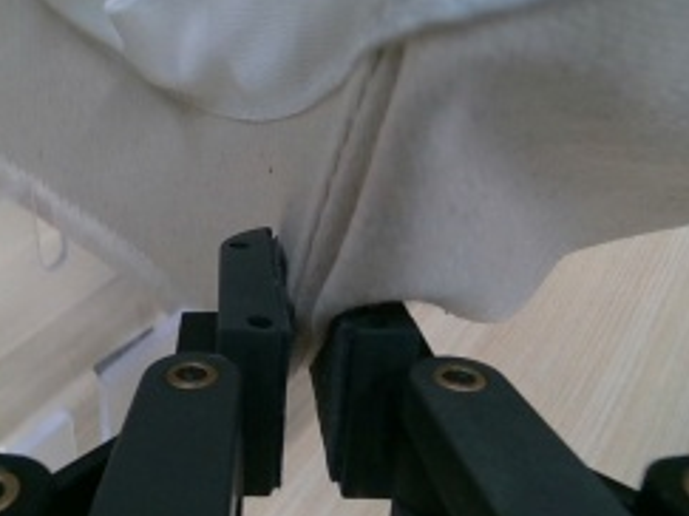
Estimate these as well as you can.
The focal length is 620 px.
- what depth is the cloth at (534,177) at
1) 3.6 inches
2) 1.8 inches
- 1)
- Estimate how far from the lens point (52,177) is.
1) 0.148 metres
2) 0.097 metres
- 1)
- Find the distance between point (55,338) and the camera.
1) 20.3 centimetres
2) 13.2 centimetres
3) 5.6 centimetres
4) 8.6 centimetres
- 1)
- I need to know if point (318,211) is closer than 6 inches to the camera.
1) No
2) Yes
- 2)
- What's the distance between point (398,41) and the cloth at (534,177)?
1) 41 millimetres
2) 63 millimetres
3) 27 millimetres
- 3)
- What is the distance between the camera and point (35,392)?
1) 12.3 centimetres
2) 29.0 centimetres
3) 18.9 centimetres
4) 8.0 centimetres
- 3)
